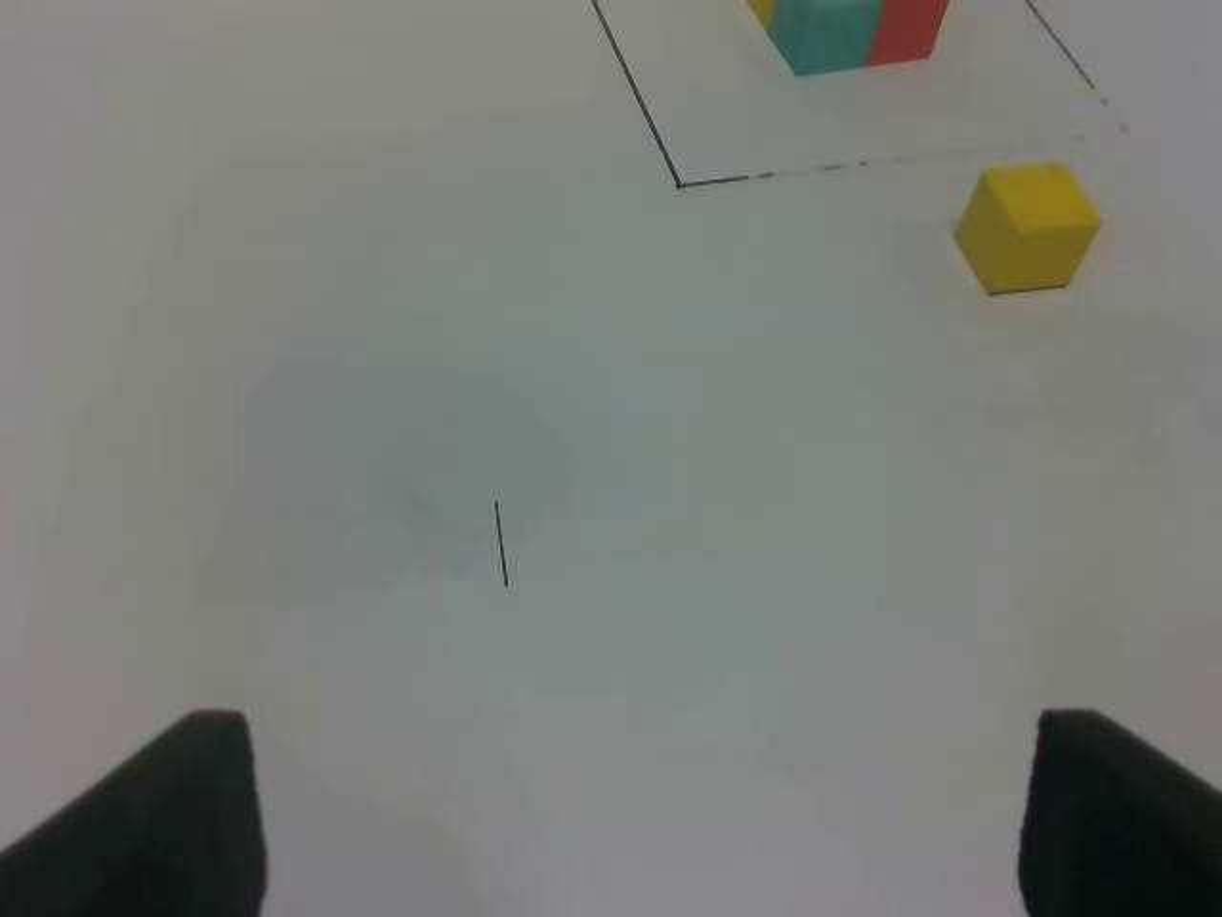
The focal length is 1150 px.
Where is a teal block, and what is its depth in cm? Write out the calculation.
Position in the image: (821, 37)
Edges: (772, 38), (873, 38)
Span in pixels = 873 - 772 = 101 px
Physical span ~ 5.2 cm
Distance from the camera = focal length * physical span / span in pixels = 1150 * 5.2 / 101 = 59.2 cm
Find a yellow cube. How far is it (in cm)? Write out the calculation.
Position in the image: (1028, 228)
Edges: (956, 235), (1101, 220)
Span in pixels = sqrt((1101 - 956)**2 + (235 - 220)**2) = 146 px
Physical span ~ 6.1 cm
Distance from the camera = focal length * physical span / span in pixels = 1150 * 6.1 / 146 = 48.0 cm
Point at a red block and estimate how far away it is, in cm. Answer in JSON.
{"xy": [898, 37], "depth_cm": 59.1}
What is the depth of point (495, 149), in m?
0.545
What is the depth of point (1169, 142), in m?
0.585
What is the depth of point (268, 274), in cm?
48.7
